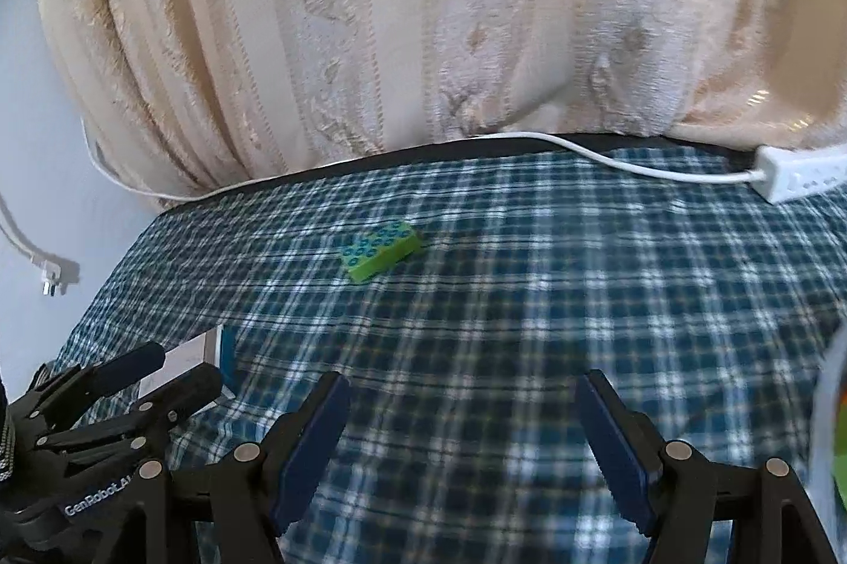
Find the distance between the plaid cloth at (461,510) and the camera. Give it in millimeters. 149 millimeters.
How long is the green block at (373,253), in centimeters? 6.0 centimeters.
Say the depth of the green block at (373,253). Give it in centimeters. 27.7 centimeters.
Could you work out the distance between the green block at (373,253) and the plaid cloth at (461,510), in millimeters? 192 millimeters.
